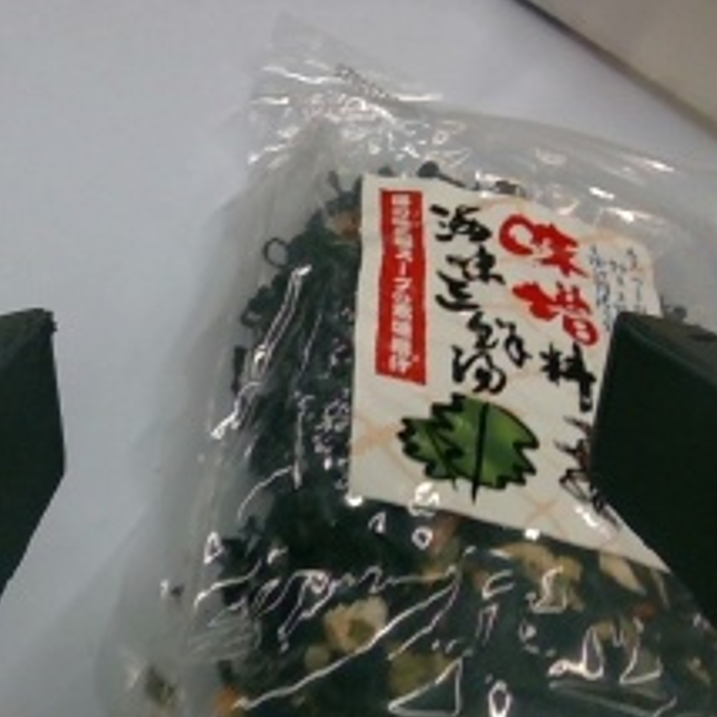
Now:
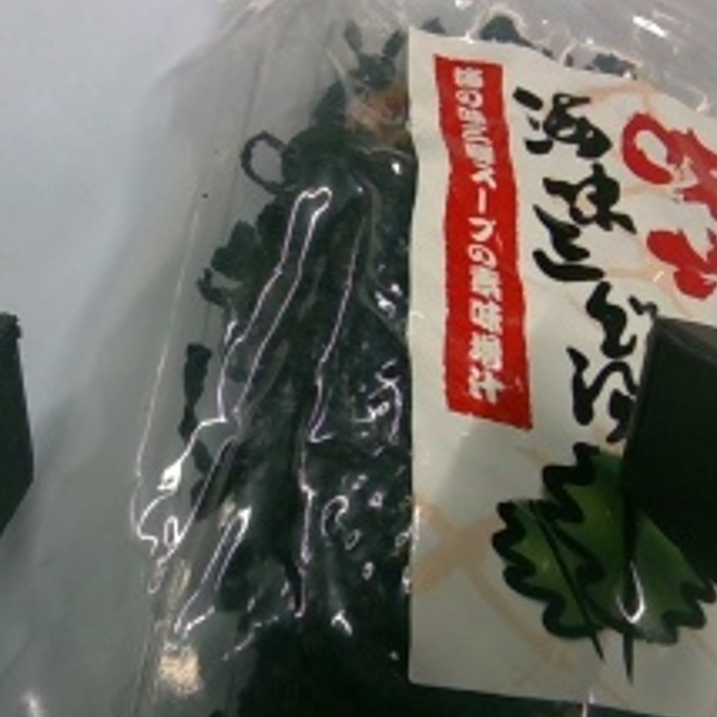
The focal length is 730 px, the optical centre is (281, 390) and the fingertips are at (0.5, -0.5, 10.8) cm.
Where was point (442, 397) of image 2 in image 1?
[373, 368]
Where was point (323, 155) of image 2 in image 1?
[308, 247]
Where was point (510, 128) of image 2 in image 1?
[425, 228]
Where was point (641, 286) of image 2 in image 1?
[506, 313]
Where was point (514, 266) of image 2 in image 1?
[421, 303]
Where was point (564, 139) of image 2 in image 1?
[461, 232]
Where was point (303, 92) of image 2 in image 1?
[299, 214]
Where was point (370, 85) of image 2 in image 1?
[338, 208]
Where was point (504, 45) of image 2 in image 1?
[428, 179]
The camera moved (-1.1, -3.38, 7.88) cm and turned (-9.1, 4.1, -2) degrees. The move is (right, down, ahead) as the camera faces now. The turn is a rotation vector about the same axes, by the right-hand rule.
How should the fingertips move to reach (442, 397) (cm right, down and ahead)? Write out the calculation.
In image 1: (373, 368)
Lens distortion: small
With the camera's turn undone = (373, 368) rotated by (9.1, -4.1, 2) degrees = (324, 253)
Parallax in y = 253 - 397 = -144 px
Pixels from centre = 253 - 390 = -137 px
Depth = (focal length × move down - pixels from centre × move ahead) / parallax = (730 × (-3.38) - (-137) × 7.88) / (-144) = (-2467.4 - (-1079.56)) / (-144) = -1387.84 / (-144) = 9.6 cm
Right of the camera = (x - centre x) × depth / focal length = (442 - 281) × 9.6 / 730 = 2.1 cm
Down from the camera = (y - centre y) × depth / focal length = (397 - 390) × 9.6 / 730 = 0.1 cm
Offset = (right, down, depth) - fingertips = (2.1, 0.1, 9.6) - (0.5, -0.5, 10.8) = (1.6, 0.6, -1.2) cm
Between the fingers? yes
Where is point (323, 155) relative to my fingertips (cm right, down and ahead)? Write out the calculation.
In image 1: (308, 247)
Lens distortion: small
With the camera's turn undone = (308, 247) rotated by (9.1, -4.1, 2) degrees = (263, 122)
Parallax in x = 263 - 323 = -60 px
Pixels from centre = 263 - 281 = -18 px
Depth = (focal length × move right - pixels from centre × move ahead) / parallax = (730 × (-1.1) - (-18) × 7.88) / (-60) = (-803 - (-141.84)) / (-60) = -661.16 / (-60) = 11.0 cm
Right of the camera = (x - centre x) × depth / focal length = (323 - 281) × 11.0 / 730 = 0.6 cm
Down from the camera = (y - centre y) × depth / focal length = (155 - 390) × 11.0 / 730 = -3.5 cm
Offset = (right, down, depth) - fingertips = (0.6, -3.5, 11.0) - (0.5, -0.5, 10.8) = (0.1, -3.0, 0.2) cm
Between the fingers? no
